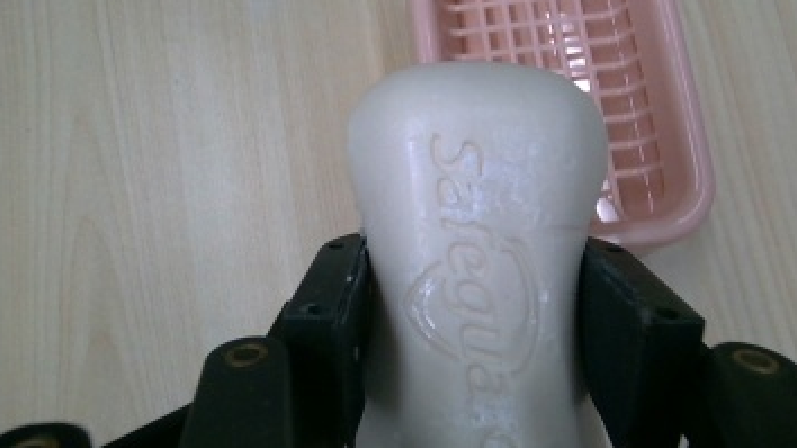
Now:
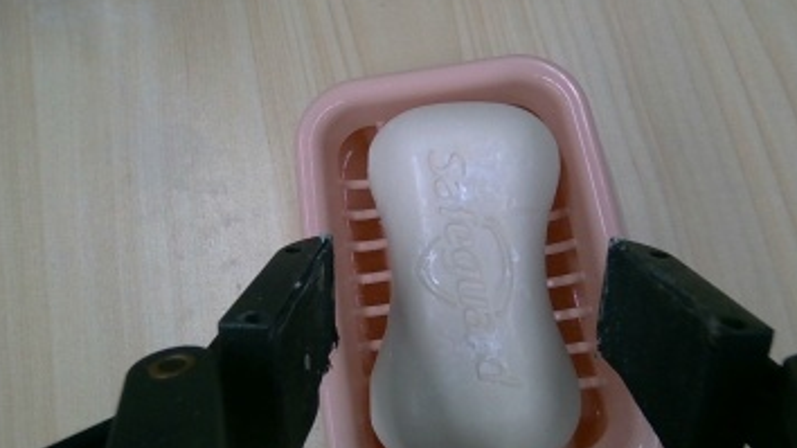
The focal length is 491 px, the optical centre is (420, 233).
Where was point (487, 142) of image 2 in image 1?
moved
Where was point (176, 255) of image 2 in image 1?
[285, 82]
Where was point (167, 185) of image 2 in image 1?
[275, 24]
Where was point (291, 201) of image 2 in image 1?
[386, 39]
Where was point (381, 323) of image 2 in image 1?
hidden
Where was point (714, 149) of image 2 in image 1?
[757, 7]
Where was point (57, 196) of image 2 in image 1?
[177, 31]
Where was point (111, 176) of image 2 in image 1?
[225, 15]
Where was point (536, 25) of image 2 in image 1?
out of view
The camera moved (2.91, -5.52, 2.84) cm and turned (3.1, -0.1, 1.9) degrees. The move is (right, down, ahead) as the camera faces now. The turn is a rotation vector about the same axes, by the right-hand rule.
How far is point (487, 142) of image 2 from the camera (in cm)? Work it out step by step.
Same point in image 1: it moved, so can't triangulate
Depth ≈ 12.1 cm
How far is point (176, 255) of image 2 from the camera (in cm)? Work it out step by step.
Same point in image 1: (285, 82)
Lens distortion: small
With the camera's turn undone = (285, 82) rotated by (-3.1, 0.1, -1.9) degrees = (283, 115)
Parallax in y = 115 − 255 = -140 px
Pixels from centre = 115 − 233 = -118 px
Depth = (focal length × move down − pixels from centre × move ahead) ÷ parallax = (491 × (-5.52) − (-118) × 2.84) ÷ (-140) = (-2710.32 − (-335.12)) ÷ (-140) = -2375.2 ÷ (-140) = 17.0 cm
